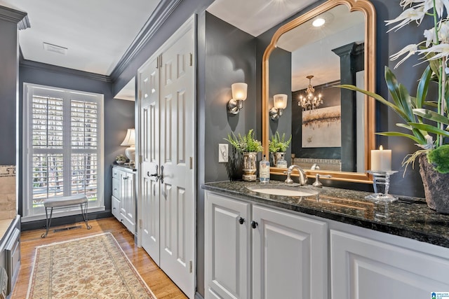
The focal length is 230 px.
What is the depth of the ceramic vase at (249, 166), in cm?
179.8
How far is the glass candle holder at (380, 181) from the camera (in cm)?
111.4
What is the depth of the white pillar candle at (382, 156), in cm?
110.8
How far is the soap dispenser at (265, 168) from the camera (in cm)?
172.9
